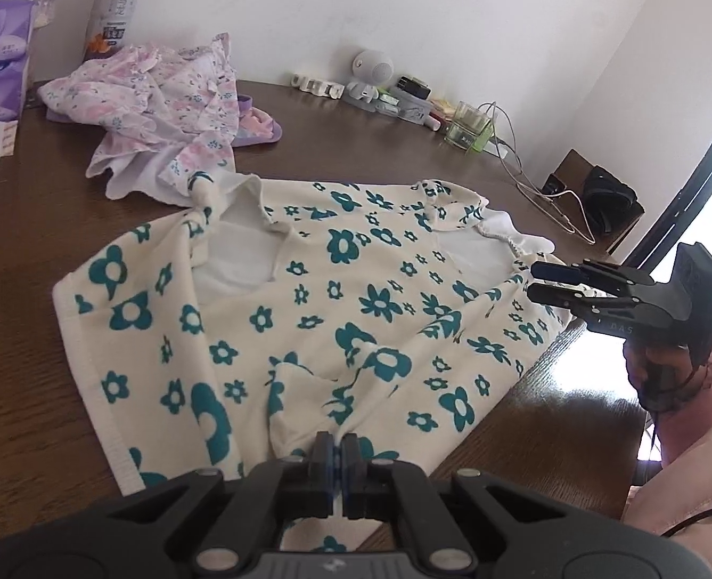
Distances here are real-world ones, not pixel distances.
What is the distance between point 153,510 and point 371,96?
2.823 ft

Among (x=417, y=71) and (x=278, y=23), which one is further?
(x=417, y=71)

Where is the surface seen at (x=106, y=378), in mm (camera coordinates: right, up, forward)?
(-107, -35, 142)

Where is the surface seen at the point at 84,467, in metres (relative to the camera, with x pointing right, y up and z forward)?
(-0.107, -0.066, 0.116)

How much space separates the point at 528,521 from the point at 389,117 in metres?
0.870

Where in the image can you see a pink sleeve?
(709, 471)

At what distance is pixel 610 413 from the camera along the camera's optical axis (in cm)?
32.3

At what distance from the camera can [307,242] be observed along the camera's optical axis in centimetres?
27.0

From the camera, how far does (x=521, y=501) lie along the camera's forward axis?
7.4cm

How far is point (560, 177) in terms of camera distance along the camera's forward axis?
1441 mm

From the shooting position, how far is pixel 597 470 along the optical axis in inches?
9.83

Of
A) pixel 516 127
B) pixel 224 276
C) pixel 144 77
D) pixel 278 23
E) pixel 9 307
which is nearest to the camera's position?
pixel 9 307

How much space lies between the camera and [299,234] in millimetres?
269

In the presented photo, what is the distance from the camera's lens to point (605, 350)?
1.392 feet

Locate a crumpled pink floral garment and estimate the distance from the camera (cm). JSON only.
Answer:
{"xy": [165, 109], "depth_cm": 35.1}

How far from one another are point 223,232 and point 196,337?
0.118m

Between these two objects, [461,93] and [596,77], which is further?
[596,77]

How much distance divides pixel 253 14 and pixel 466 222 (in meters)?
0.512

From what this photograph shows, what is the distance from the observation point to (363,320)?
0.816 feet
